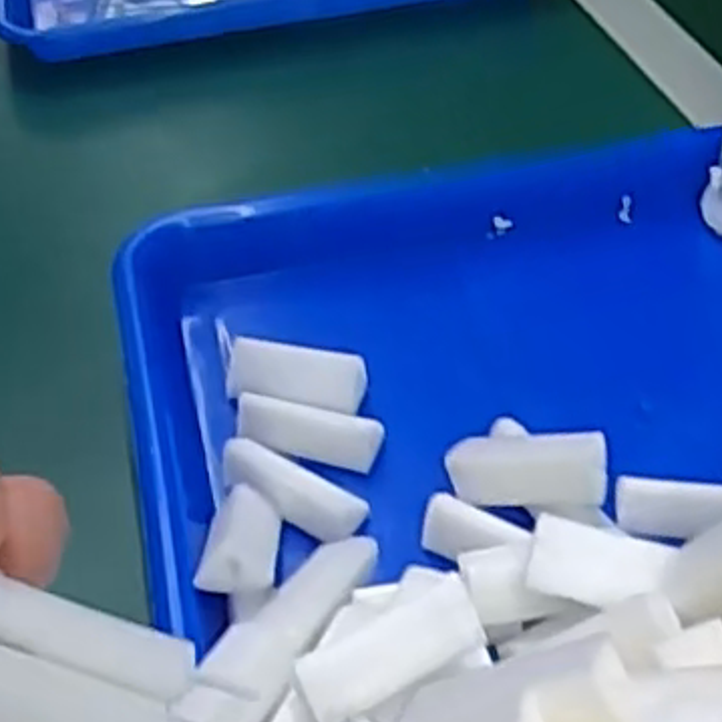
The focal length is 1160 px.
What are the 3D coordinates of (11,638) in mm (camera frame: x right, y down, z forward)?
(-55, 43, 184)

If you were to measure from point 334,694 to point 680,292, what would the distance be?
27.7 centimetres

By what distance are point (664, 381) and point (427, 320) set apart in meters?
0.106

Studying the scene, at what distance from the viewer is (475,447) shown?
353 millimetres

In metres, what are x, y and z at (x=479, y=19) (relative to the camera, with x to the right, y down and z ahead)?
(0.073, -0.209, 0.694)

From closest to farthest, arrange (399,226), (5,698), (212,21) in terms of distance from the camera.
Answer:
(5,698), (399,226), (212,21)

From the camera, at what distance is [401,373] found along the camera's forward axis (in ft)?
1.610

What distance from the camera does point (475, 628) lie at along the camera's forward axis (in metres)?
0.279

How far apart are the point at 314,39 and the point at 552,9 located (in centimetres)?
14.7

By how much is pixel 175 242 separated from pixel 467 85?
0.317m

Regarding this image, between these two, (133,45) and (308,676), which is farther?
(133,45)

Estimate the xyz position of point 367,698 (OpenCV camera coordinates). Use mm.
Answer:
(1, 75, 265)

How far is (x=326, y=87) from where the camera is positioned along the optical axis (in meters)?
0.686

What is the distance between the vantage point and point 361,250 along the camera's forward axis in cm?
46.5

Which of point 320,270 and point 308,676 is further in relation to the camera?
point 320,270

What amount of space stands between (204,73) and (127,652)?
52.7cm

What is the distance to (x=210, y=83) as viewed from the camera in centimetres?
66.9

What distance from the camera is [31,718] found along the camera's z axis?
17.9 centimetres

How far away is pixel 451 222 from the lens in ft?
1.516

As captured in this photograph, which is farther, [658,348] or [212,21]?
[212,21]

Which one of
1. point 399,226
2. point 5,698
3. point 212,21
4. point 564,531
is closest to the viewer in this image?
point 5,698

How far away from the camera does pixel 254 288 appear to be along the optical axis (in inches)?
17.92

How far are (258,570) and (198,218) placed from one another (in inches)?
6.54
